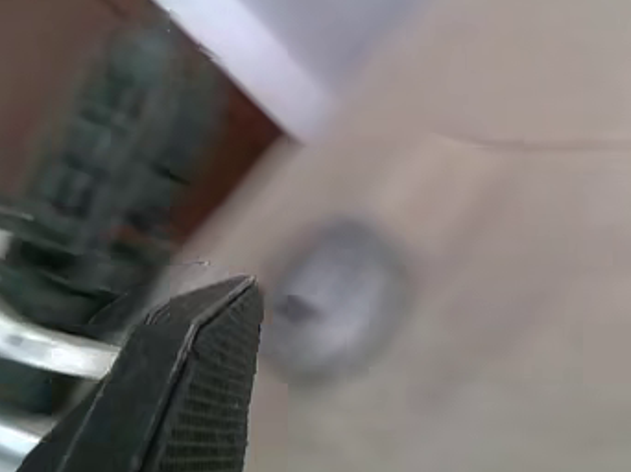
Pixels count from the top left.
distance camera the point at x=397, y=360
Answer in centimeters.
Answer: Roughly 34.6 centimeters from the viewpoint.
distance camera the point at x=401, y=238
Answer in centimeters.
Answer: Roughly 42.3 centimeters from the viewpoint.
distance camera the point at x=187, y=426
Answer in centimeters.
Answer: Roughly 7.2 centimeters from the viewpoint.
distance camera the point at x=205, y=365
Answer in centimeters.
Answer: Roughly 7.9 centimeters from the viewpoint.
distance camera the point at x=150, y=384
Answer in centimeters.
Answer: Roughly 7.2 centimeters from the viewpoint.
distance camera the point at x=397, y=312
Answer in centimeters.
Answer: Roughly 37.2 centimeters from the viewpoint.
